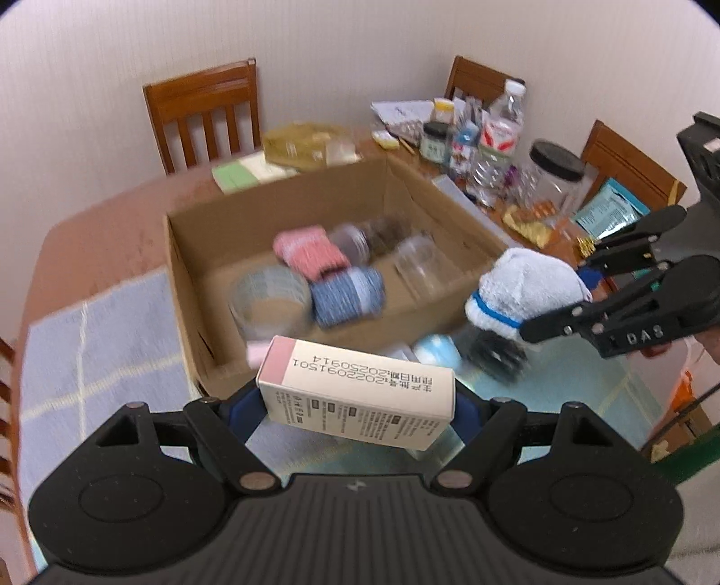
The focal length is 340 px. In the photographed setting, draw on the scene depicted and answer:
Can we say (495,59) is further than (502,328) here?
Yes

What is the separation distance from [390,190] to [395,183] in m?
0.02

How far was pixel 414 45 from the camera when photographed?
3.539ft

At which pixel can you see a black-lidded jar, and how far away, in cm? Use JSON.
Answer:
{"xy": [555, 176], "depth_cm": 38.2}

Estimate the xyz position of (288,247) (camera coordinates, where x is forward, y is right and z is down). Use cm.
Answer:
(37.9, -7.9, -6.4)

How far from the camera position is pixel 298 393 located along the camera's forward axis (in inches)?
4.72

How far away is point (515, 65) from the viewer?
0.95 meters

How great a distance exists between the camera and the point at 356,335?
0.23 m

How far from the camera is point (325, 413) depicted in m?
0.13

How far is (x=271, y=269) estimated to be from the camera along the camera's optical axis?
34.0 centimetres

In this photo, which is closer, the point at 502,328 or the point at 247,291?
the point at 502,328

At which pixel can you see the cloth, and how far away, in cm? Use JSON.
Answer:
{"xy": [526, 288], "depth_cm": 21.0}

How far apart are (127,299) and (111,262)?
104 mm

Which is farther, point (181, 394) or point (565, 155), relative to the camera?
point (565, 155)

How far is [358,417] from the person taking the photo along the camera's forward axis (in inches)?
4.92

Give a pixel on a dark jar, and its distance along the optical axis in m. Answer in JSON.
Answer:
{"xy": [495, 355], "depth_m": 0.295}

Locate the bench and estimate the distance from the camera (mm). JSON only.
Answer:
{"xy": [90, 234], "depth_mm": 447}

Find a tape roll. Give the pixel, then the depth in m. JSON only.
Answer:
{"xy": [269, 296], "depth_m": 0.367}

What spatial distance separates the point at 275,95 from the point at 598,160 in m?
1.14

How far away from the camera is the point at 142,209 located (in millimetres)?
492

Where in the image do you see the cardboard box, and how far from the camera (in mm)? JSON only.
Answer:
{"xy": [279, 216], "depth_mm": 384}

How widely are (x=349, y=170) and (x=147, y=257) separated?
0.31m

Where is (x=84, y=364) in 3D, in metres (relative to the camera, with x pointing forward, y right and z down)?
(0.293, -0.319, 0.072)
